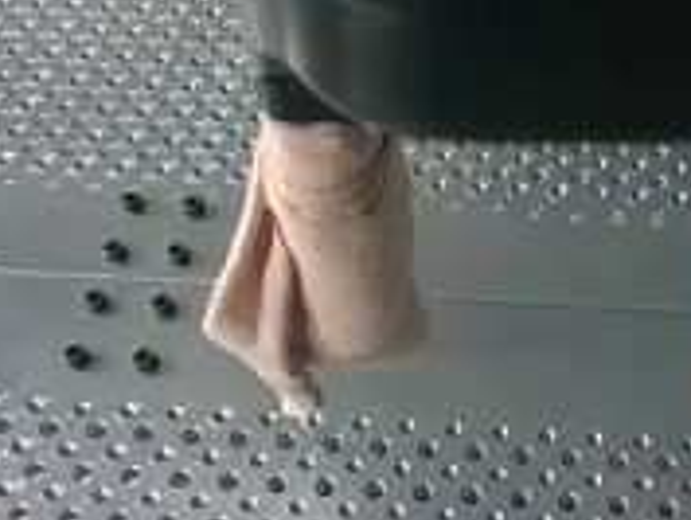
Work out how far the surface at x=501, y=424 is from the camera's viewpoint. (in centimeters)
Maybe 50.5 cm.
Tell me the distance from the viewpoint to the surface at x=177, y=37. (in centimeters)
I'd say 68.5 cm.
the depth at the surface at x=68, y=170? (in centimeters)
The camera is 62.7 cm from the surface at x=68, y=170.
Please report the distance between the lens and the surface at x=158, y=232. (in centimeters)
59.4 cm or so.
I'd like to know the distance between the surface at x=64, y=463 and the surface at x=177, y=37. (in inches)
Around 10.6 in.
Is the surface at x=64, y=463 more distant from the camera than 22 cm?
Yes.
